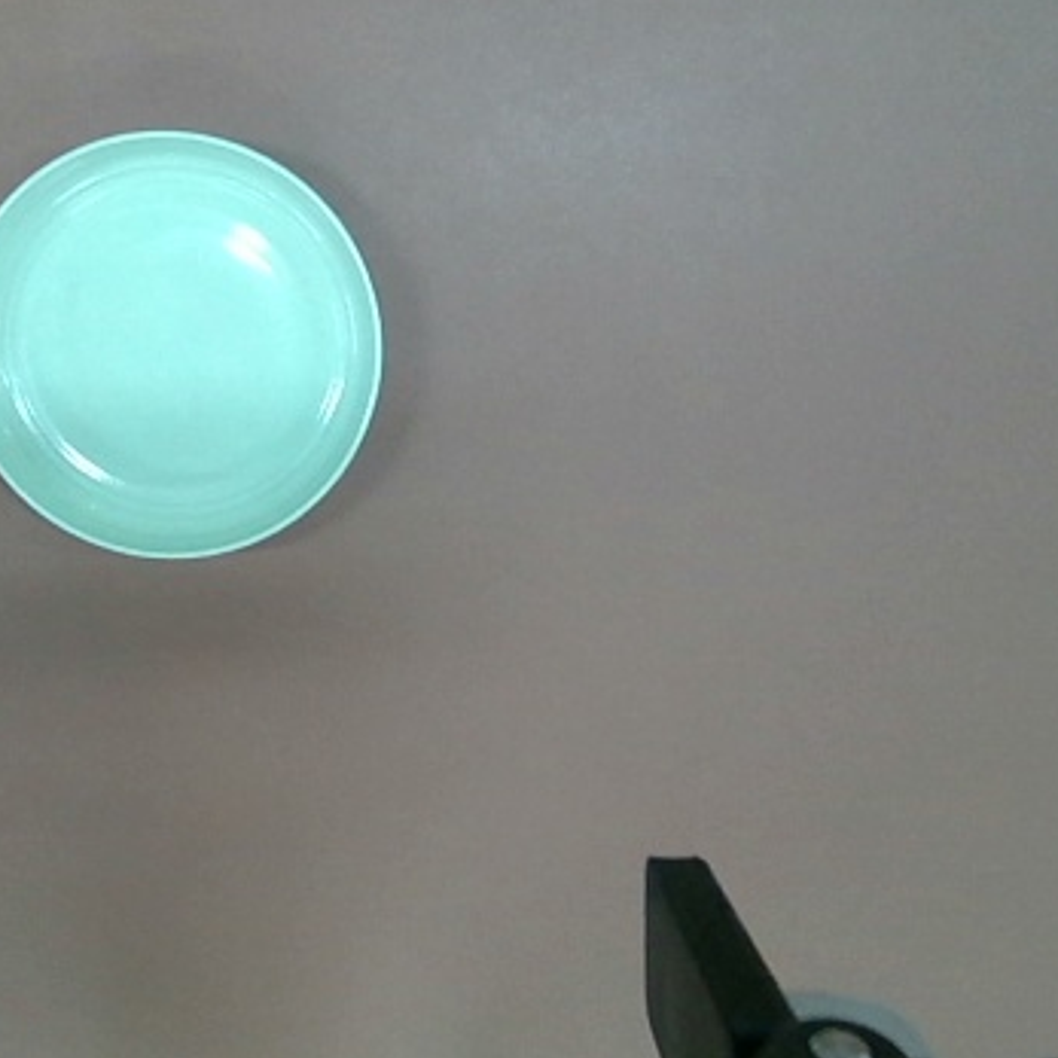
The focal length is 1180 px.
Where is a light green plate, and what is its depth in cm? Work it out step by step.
Location: (169, 327)
Edge pixels: (167, 132), (167, 556)
Apparent span = 556 - 132 = 424 px
Physical span ~ 19.7 cm
Depth = focal length * physical span / apparent span = 1180 * 19.7 / 424 = 54.8 cm
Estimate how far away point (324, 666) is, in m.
0.60
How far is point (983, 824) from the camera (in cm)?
61.0
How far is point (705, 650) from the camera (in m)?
0.59
